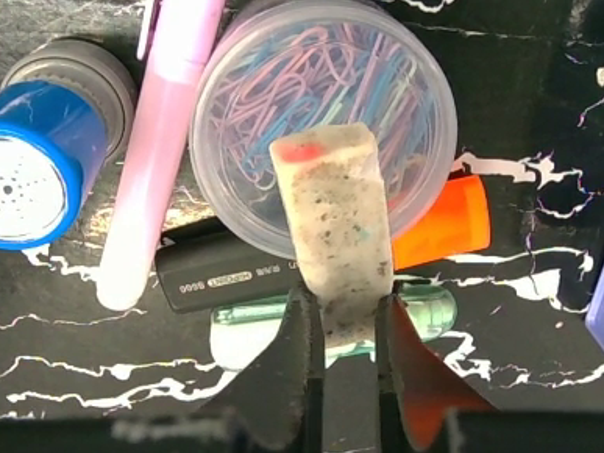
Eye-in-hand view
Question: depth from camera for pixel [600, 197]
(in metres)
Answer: 0.208

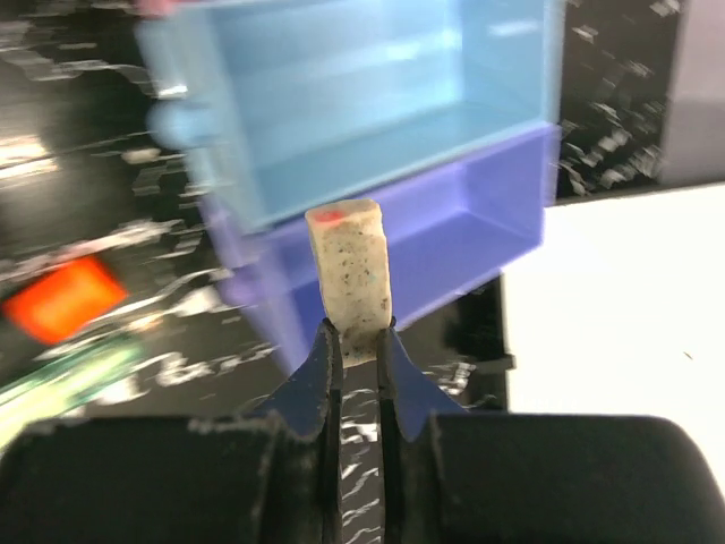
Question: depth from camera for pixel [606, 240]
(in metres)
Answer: 0.302

